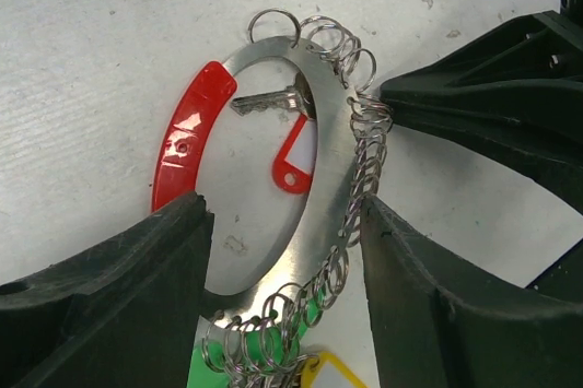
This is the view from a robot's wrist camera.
1. Is the gap between the fingertips and the yellow-tagged key smaller than 4.9 cm? Reply YES or NO.
NO
2. Is the red plastic segment located at x=212, y=87 rightward of where the gripper currently is? Reply YES or NO.
NO
3. In this picture, how far from the camera is the red plastic segment located at x=212, y=87 in cm? Answer in a sentence.
In this image, the depth of the red plastic segment located at x=212, y=87 is roughly 21.0 cm.
